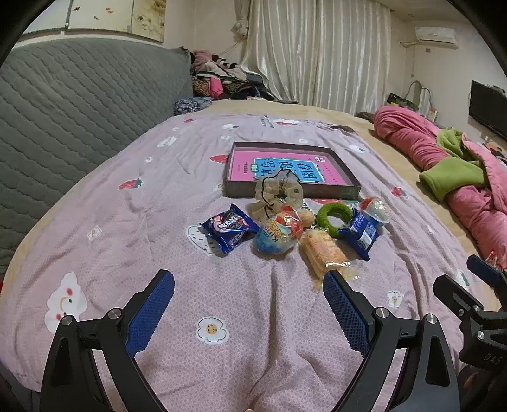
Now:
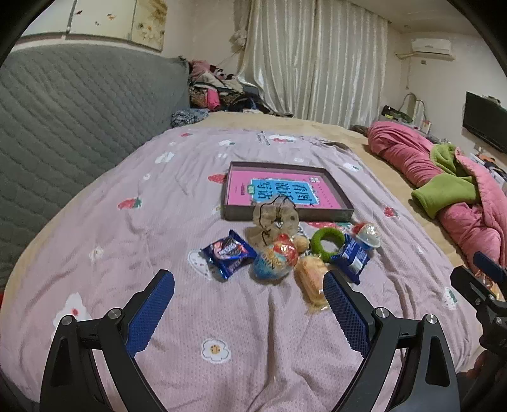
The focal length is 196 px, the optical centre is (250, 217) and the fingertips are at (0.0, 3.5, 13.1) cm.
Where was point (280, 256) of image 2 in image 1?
[283, 227]
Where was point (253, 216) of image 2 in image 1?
[256, 190]
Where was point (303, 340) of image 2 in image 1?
[309, 319]
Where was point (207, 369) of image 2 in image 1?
[202, 351]
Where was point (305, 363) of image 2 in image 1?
[312, 345]
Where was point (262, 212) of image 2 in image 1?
[265, 186]
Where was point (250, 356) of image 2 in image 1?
[250, 337]
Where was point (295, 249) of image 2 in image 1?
[300, 221]
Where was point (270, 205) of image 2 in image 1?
[273, 178]
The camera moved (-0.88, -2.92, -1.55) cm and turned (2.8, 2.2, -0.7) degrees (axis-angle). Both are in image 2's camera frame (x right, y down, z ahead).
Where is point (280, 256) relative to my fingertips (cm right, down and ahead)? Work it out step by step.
Same point in image 1: (283, 227)
Lens distortion: small
With the camera's turn undone = (283, 227) rotated by (-2.8, -2.2, 0.7) degrees = (275, 237)
Parallax in y = 237 - 256 = -19 px
Pixels from centre = 237 - 217 = 20 px
Depth = (focal length * move down - pixels from centre * move ahead) / parallax = (196 * (-2.92) - 20 * (-1.55)) / (-19) = (-572.32 - (-31)) / (-19) = -541.32 / (-19) = 28.5 cm
Right of the camera ~ 4.5 cm
Down from the camera ~ 5.8 cm
From the fingertips = (right, down, depth) - fingertips = (4.5, 5.8, 28.5) - (0.0, 3.5, 13.1) = (4.5, 2.3, 15.4) cm
Between the fingers? no
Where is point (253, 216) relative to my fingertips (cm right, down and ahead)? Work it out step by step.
Same point in image 1: (256, 190)
Lens distortion: small
With the camera's turn undone = (256, 190) rotated by (-2.8, -2.2, 0.7) degrees = (249, 200)
Parallax in y = 200 - 216 = -16 px
Pixels from centre = 200 - 217 = -17 px
Depth = (focal length * move down - pixels from centre * move ahead) / parallax = (196 * (-2.92) - (-17) * (-1.55)) / (-16) = (-572.32 - 26.35) / (-16) = -598.67 / (-16) = 37.4 cm
Right of the camera = (x - centre x) * depth / focal length = (253 - 250) * 37.4 / 196 = 0.6 cm
Down from the camera = (y - centre y) * depth / focal length = (216 - 217) * 37.4 / 196 = -0.2 cm
From the fingertips = (right, down, depth) - fingertips = (0.6, -0.2, 37.4) - (0.0, 3.5, 13.1) = (0.6, -3.7, 24.3) cm
Between the fingers? no
